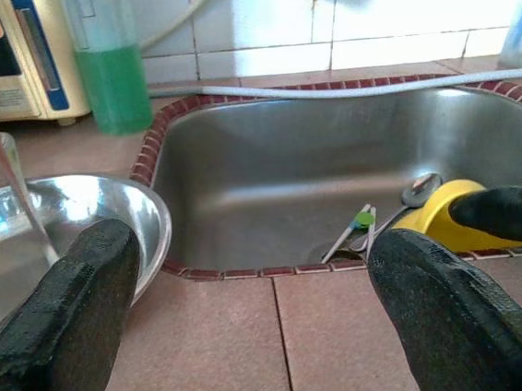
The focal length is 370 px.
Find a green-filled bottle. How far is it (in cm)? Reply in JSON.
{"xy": [101, 23], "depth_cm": 31.5}
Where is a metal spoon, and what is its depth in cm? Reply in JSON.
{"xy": [415, 195], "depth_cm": 48.4}
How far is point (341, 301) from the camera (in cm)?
17.7
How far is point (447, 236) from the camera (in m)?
0.24
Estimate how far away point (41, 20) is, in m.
0.32
